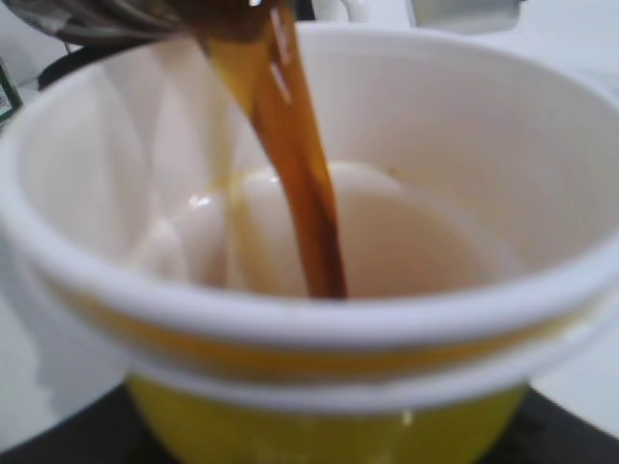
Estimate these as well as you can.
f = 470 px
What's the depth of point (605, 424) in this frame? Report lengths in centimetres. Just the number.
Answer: 14
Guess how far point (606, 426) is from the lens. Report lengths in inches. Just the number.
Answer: 6
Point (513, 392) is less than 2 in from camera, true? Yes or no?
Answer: no
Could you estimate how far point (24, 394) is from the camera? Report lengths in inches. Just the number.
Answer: 7
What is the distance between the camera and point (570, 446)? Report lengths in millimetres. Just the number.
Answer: 65
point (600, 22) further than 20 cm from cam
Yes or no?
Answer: yes
